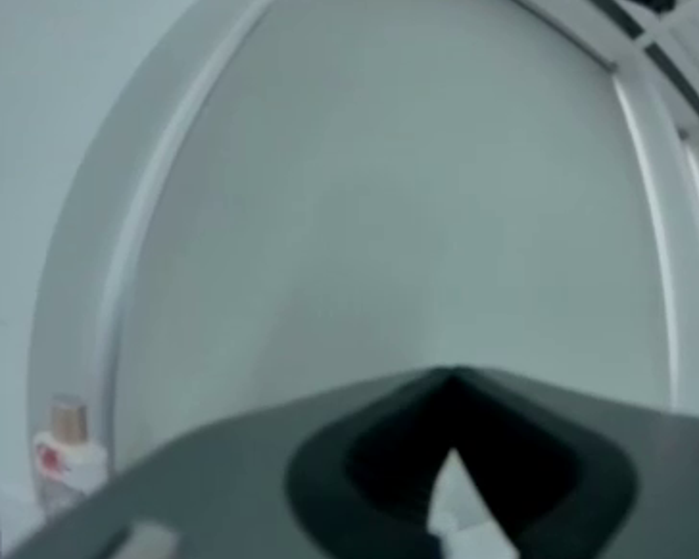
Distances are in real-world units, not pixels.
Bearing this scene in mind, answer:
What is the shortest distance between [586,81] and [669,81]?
0.898 meters

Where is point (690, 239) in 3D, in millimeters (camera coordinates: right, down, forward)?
(1218, -89, 577)

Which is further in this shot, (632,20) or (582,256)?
(632,20)

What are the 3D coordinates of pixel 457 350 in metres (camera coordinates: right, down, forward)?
(0.181, 0.129, 0.480)

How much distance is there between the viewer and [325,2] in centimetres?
54.5

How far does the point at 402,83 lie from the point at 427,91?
63 mm

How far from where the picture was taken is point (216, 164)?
457mm

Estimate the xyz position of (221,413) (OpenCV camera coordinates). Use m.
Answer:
(-0.184, 0.187, 0.410)

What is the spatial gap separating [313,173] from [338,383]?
1.096ft

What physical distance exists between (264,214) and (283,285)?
0.374 ft

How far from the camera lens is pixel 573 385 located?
511mm

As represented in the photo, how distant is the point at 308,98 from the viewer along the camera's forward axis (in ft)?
1.644

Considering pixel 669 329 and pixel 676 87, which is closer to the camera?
pixel 669 329

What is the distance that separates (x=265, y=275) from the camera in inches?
17.68

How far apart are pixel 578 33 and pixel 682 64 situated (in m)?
0.847

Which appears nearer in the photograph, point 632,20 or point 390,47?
point 390,47

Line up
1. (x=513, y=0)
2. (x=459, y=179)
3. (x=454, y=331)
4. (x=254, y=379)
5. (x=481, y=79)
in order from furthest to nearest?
(x=513, y=0) → (x=481, y=79) → (x=459, y=179) → (x=454, y=331) → (x=254, y=379)

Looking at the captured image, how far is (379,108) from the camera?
525 mm

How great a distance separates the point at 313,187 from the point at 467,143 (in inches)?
14.04

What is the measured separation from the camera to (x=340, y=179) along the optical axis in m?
0.489

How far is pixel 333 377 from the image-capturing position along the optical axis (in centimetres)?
44.2

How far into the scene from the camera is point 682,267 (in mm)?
610

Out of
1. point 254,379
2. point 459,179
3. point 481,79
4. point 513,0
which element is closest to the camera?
point 254,379
